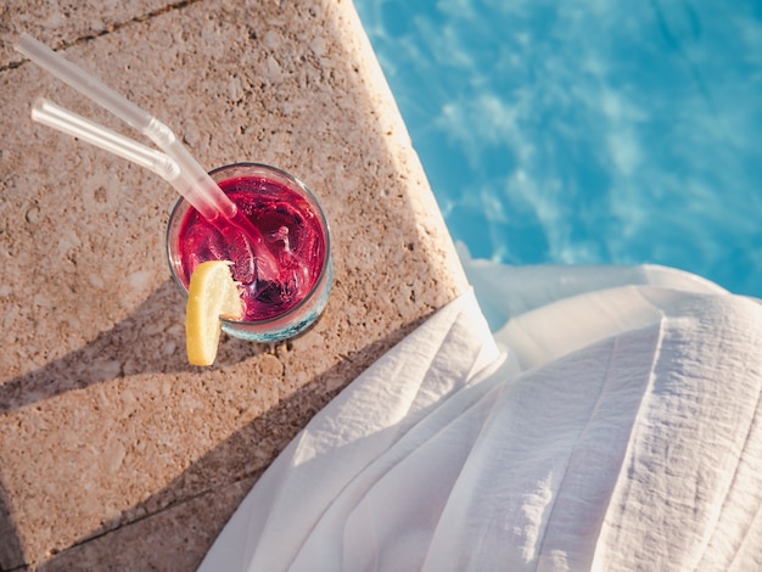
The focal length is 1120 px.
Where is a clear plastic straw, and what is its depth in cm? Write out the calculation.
Location: (140, 122)
Edges: (23, 34), (235, 212)
Span in pixels = sqrt((235 - 23)**2 + (212 - 34)**2) = 277 px
Physical span ~ 12.1 cm
Distance = focal length * physical span / span in pixels = 1120 * 12.1 / 277 = 48.9 cm
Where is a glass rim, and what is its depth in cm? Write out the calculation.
Location: (323, 225)
Edges: (180, 197), (325, 278)
Span in pixels = sqrt((325 - 180)**2 + (278 - 197)**2) = 166 px
Physical span ~ 8.2 cm
Distance = focal length * physical span / span in pixels = 1120 * 8.2 / 166 = 55.3 cm
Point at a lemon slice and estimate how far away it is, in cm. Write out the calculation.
Location: (209, 309)
Edges: (197, 364), (219, 261)
Span in pixels = sqrt((219 - 197)**2 + (364 - 261)**2) = 105 px
Physical span ~ 4.7 cm
Distance = focal length * physical span / span in pixels = 1120 * 4.7 / 105 = 50.1 cm
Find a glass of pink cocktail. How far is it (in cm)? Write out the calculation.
Location: (261, 250)
Edges: (211, 172), (309, 325)
Span in pixels = sqrt((309 - 211)**2 + (325 - 172)**2) = 182 px
Physical span ~ 9.1 cm
Distance = focal length * physical span / span in pixels = 1120 * 9.1 / 182 = 56.0 cm
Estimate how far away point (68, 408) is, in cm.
66.5
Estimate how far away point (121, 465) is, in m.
0.662
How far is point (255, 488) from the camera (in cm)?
65.3
